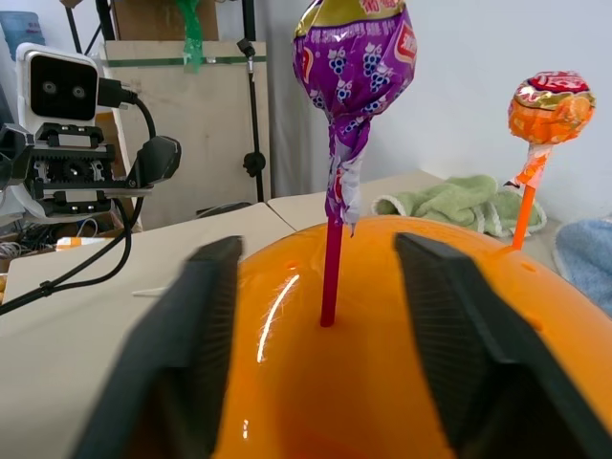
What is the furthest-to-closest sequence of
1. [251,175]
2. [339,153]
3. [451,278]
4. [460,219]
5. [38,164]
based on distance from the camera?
[251,175], [460,219], [38,164], [339,153], [451,278]

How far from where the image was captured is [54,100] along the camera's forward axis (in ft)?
0.829

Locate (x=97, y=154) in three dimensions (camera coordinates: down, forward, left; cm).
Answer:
(-5.1, 25.8, 14.1)

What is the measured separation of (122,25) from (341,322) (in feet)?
3.420

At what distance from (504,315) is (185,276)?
60 millimetres

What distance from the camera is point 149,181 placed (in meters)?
0.261

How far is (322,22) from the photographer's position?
0.093 metres

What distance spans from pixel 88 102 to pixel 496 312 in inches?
11.49

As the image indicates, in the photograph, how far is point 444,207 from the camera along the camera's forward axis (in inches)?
22.94

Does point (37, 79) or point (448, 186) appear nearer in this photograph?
point (37, 79)

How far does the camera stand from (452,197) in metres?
0.593

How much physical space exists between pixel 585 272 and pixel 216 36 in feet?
3.181

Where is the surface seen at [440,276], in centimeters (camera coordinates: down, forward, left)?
(1.0, 7.5, -2.8)

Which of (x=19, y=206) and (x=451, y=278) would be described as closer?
(x=451, y=278)

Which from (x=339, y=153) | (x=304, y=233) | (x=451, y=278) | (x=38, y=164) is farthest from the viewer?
(x=38, y=164)

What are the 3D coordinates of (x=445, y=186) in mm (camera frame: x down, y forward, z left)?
(-71, 637, -247)

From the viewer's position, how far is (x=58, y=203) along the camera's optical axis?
236mm

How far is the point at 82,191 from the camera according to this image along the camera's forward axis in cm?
24.4

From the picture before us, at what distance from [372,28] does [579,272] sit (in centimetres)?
50.8

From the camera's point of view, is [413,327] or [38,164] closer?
[413,327]

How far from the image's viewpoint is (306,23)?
0.096 m

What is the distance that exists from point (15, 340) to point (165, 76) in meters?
0.790

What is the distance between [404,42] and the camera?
93 mm
